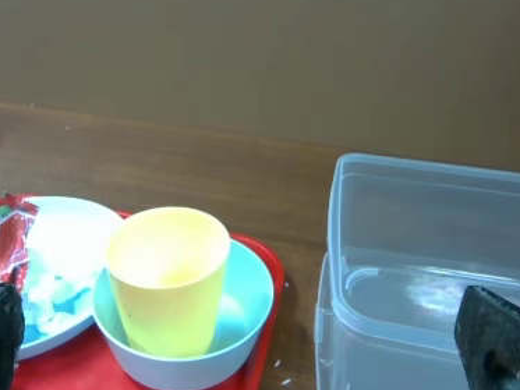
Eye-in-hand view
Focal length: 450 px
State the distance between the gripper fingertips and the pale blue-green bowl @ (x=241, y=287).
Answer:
254 mm
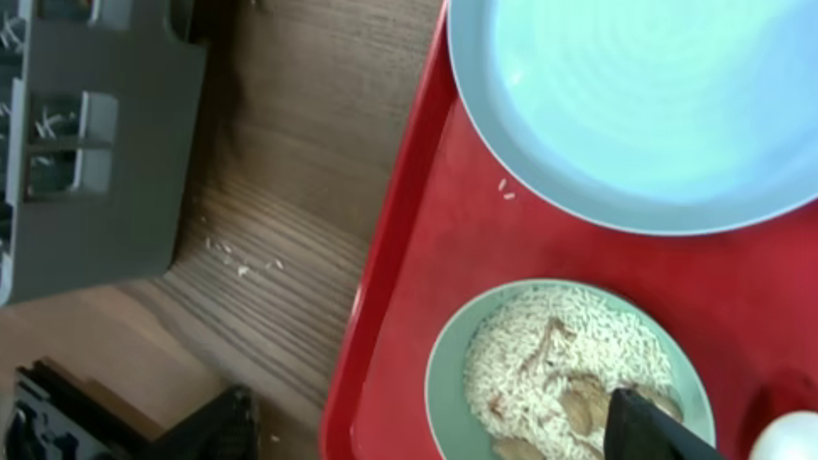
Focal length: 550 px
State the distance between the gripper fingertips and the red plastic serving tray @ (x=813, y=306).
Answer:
205 mm
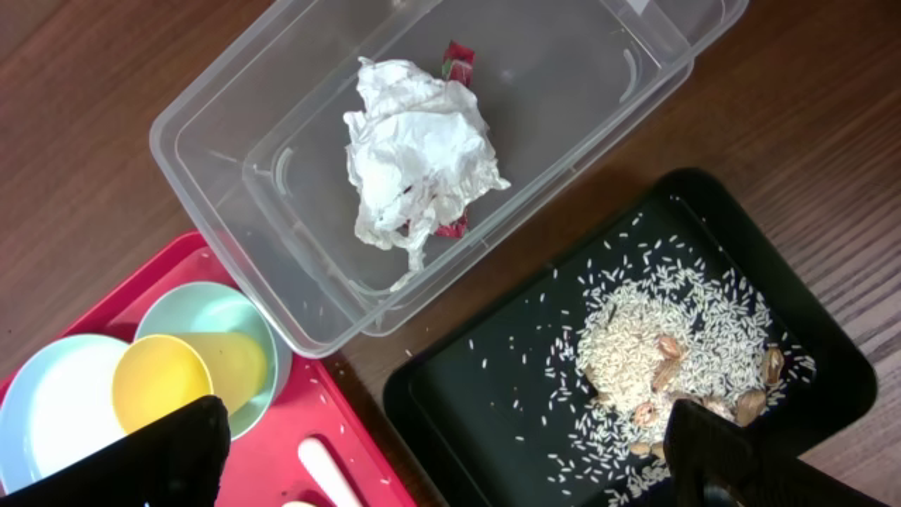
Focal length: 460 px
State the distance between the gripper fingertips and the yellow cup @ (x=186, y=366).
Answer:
303 mm
